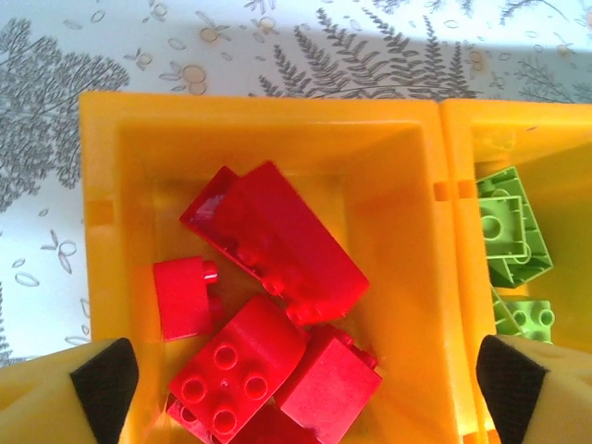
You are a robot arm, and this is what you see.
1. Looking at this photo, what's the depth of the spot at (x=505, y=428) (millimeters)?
About 83mm from the camera.
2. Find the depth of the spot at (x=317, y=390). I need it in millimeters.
Close to 156mm.
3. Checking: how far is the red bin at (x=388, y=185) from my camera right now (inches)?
Approximately 6.1in.
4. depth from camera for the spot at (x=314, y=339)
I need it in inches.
The camera is 6.6in from the spot at (x=314, y=339).
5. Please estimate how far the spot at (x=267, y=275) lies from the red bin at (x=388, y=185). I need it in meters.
Around 0.064m, point to point.
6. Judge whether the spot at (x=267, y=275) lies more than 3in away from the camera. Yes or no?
yes
